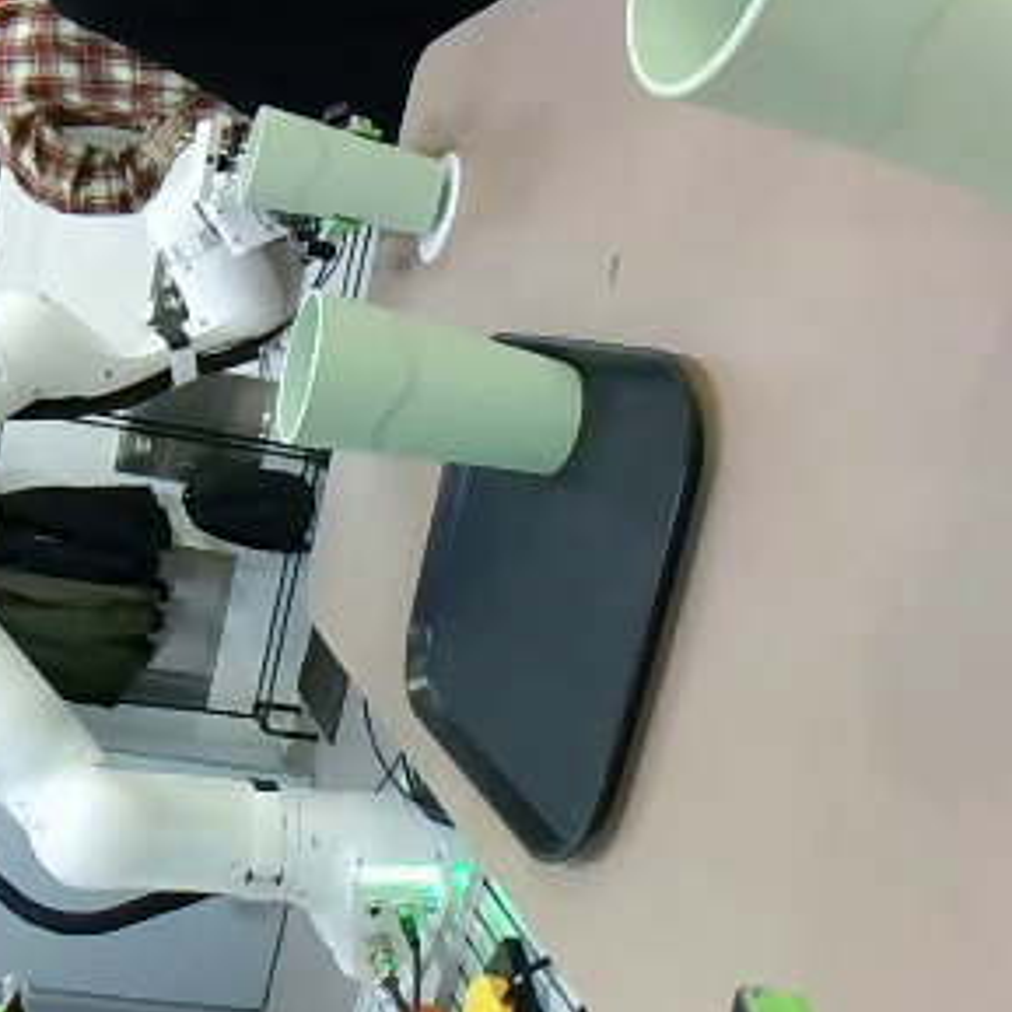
[INFO] length (the placed cup located at (379, 379)) (centimetres): 17.0
[INFO] required jaw opening for the placed cup located at (379, 379) (centimetres): 7.3
[INFO] the placed cup located at (379, 379) range from camera (centimetres): 65.0
